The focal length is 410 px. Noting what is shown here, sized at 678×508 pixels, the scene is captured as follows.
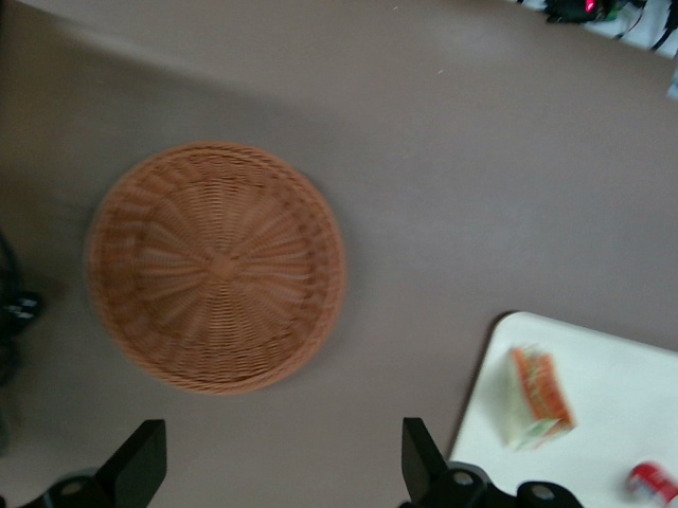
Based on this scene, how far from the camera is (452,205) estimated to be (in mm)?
524

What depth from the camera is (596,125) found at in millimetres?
521

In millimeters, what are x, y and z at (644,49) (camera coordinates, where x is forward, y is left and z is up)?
(513, -379, 263)

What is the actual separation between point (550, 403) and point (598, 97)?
38.7 cm

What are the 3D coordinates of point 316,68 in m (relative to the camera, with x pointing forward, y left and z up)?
(0.495, 0.031, 0.231)

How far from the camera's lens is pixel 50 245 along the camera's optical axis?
1.649 feet

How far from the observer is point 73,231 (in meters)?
0.502

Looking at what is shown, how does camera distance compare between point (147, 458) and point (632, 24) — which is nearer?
point (147, 458)

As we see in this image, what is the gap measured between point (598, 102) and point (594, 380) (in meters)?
0.370

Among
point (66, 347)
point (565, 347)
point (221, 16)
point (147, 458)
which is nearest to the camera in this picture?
point (147, 458)

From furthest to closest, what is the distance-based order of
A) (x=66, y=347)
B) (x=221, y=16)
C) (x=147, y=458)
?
(x=66, y=347) → (x=221, y=16) → (x=147, y=458)

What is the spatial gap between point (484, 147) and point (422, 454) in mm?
470

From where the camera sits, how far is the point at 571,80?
1.683 ft

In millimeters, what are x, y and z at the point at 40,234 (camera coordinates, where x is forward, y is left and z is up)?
(500, 369, 30)

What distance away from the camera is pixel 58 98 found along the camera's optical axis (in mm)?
483

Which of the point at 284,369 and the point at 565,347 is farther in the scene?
the point at 565,347

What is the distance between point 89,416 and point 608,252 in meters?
0.717

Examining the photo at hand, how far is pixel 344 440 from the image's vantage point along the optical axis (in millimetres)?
555

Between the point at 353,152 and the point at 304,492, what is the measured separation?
460 mm

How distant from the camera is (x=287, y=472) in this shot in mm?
556

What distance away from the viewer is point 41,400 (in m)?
0.527

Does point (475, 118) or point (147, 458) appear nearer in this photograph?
point (147, 458)

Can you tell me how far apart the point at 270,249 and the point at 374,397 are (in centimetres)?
24.1
